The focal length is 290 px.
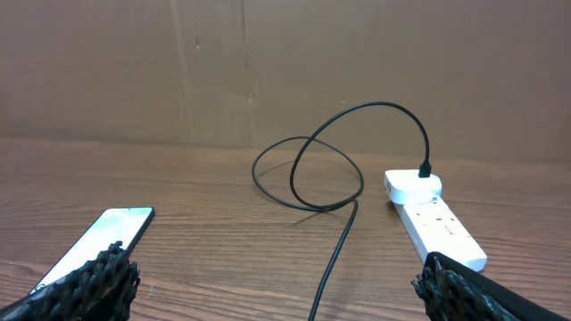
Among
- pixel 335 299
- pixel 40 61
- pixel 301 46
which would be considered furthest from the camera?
pixel 40 61

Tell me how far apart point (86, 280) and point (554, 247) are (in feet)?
1.578

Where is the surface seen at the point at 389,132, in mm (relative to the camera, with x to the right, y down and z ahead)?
(217, -55, 590)

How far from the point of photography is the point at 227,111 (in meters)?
0.630

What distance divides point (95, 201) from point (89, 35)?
0.381 meters

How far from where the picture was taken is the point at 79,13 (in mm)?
598

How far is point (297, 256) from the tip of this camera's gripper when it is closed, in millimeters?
269

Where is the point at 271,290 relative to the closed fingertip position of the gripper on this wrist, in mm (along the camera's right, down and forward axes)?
(-12, 104, 212)

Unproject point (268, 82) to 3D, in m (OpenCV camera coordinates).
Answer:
(-0.028, -0.156, 0.589)

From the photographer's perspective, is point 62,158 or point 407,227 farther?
point 62,158

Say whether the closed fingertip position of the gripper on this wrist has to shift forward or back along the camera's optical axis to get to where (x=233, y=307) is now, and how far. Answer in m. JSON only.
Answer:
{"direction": "forward", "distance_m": 0.194}

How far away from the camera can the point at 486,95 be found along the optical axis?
532mm

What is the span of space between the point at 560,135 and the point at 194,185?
0.682m

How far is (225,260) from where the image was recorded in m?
0.345

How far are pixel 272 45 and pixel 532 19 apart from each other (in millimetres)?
438

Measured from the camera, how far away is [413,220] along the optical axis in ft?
1.204

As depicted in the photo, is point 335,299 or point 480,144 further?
point 480,144

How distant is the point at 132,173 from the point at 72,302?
54.7cm

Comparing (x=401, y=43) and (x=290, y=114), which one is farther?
(x=290, y=114)

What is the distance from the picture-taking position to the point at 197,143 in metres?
0.676

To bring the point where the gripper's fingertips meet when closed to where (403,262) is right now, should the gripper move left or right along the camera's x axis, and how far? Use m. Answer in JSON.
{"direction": "right", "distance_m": 0.141}

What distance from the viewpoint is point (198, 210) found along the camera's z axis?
17.33 inches

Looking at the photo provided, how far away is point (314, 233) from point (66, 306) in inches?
13.45

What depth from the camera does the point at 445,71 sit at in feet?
1.726

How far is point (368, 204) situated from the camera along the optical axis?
44.5 centimetres

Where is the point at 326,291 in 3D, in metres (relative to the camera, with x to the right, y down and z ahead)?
(0.045, 0.139, 0.304)

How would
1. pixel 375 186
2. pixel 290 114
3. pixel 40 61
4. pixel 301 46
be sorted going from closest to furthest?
pixel 375 186 → pixel 301 46 → pixel 290 114 → pixel 40 61
